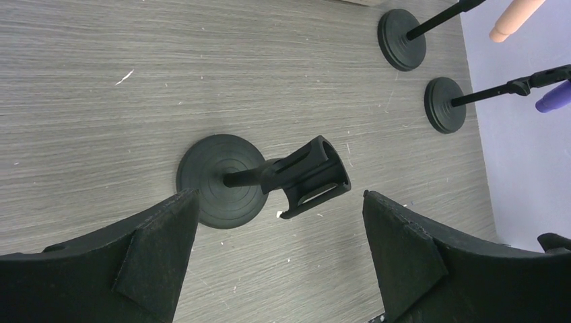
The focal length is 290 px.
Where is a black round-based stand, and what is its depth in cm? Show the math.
Position in the image: (446, 116)
Opposite edges: (439, 77), (450, 133)
Span in the image = sqrt((450 - 439)**2 + (133 - 77)**2) = 57 px
True span ~ 10.9 cm
Distance = focal length * true span / span in the image = 290 * 10.9 / 57 = 55.5 cm
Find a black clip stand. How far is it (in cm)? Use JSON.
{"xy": [225, 168], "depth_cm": 33.7}
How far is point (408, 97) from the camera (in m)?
0.53
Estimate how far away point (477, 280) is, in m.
0.06
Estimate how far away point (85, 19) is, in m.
0.30
